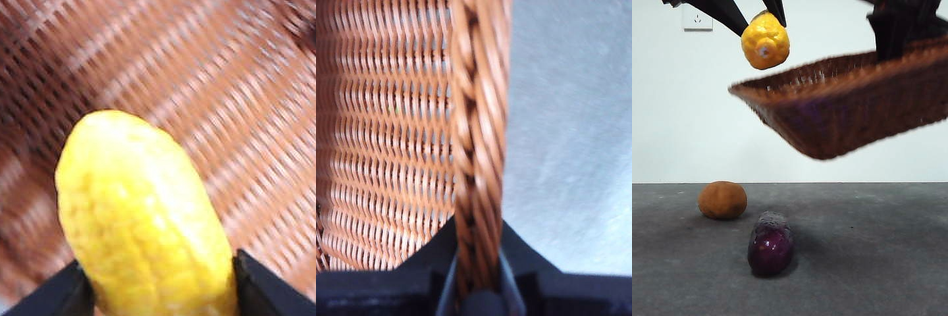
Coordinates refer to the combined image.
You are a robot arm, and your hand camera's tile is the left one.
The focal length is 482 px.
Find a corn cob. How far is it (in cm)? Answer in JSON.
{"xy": [147, 265], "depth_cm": 12.6}
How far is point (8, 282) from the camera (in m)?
0.12
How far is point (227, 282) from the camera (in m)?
0.14
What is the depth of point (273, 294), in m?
0.12
